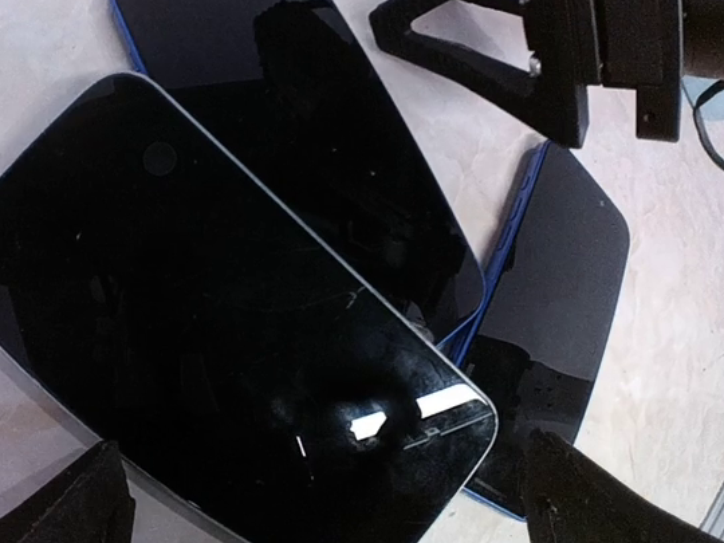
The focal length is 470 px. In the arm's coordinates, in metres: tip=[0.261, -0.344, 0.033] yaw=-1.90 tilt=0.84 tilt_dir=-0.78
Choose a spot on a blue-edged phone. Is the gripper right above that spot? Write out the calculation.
Blue-edged phone: at (531, 347)
Where the gripper would land: (302, 459)
Offset right in the picture ≈ 0.089 m
Offset up in the picture ≈ 0.026 m
Picture right, in the arm's axes = (cos(yaw), sin(yaw)) = (cos(-1.90), sin(-1.90)) = (-0.323, -0.946)
Picture up, in the arm's axes = (-sin(yaw), cos(yaw)) = (0.946, -0.323)
Move = offset right × picture right + offset up × picture up = 0.089 × (-0.323, -0.946) + 0.026 × (0.946, -0.323) = (-0.004, -0.093) m
New position = tip + move = (0.261, -0.344) + (-0.004, -0.093) = (0.257, -0.437) m
Length of the move = √((-0.004)² + (-0.093)²) = 0.093 m
Lined up (within 0.02 m)? 0.093 ≥ 0.02, so no
